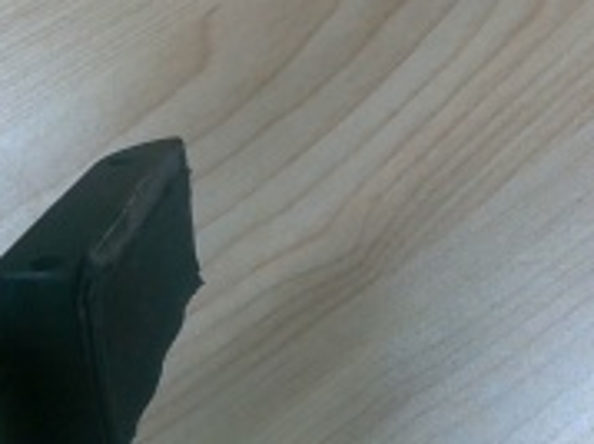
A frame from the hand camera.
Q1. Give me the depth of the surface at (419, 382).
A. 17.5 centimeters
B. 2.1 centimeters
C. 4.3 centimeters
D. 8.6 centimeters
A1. A.

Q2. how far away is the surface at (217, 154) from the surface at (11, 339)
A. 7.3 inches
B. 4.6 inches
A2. B.

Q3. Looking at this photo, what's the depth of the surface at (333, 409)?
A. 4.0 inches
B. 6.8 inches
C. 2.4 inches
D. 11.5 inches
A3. B.

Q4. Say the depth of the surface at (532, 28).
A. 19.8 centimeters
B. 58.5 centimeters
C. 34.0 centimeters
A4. A.

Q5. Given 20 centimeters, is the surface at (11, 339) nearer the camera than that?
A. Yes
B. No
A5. A.

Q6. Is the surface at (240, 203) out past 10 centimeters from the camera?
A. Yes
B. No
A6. A.

